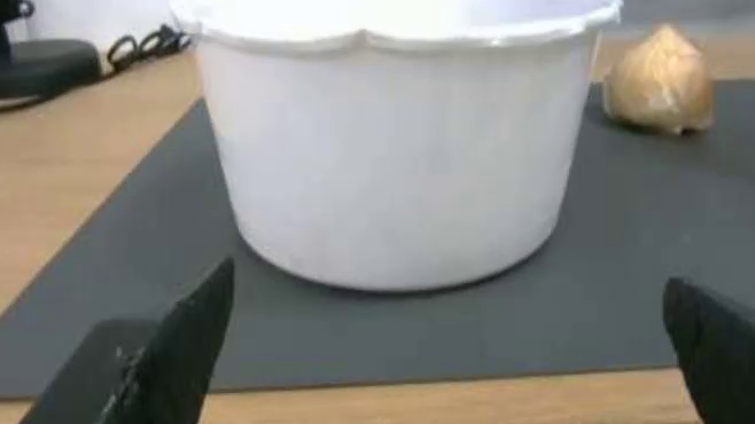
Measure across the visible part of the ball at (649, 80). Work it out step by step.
Actual size ≈ 7.8 cm
Endpoints: (604, 80), (711, 80)
Apparent size = 711 − 604 = 107 px
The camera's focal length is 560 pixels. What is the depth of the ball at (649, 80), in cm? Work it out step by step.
Depth = focal length × actual size / apparent size = 560 × 7.8 / 107 = 40.8 cm
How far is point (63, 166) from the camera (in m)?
0.405
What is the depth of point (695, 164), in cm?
38.6
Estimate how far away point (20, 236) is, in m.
0.317
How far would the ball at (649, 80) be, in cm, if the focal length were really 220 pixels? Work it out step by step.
Depth = focal length × actual size / apparent size = 220 × 7.8 / 107 = 16.0 cm
